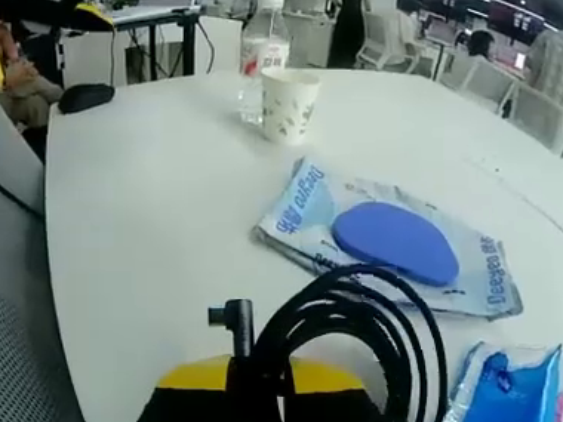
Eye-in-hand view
How distant is the blue lid at (x=381, y=234) from the paper cup at (x=292, y=91)? A rough figure will do. Write numbers in words.
Answer: One hundred eighty-three millimetres.
Does the paper cup measure wider than 30 millimetres across? Return a boolean.
Answer: True
I'm trying to tell which is farther from the camera, the blue lid or the paper cup.
Answer: The paper cup.
